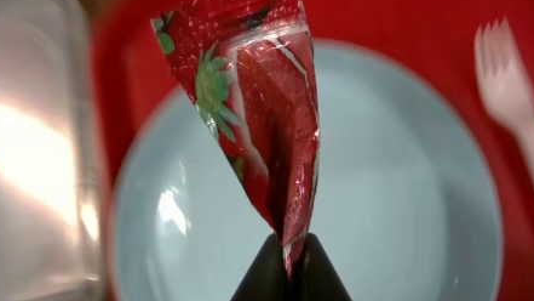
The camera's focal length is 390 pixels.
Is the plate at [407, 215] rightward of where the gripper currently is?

Yep

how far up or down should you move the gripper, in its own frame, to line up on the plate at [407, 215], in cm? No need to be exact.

Down: 6 cm

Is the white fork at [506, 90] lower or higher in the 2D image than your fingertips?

Higher

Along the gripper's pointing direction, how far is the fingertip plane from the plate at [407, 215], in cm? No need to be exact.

9 cm

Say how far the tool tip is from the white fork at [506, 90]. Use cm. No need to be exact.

17 cm

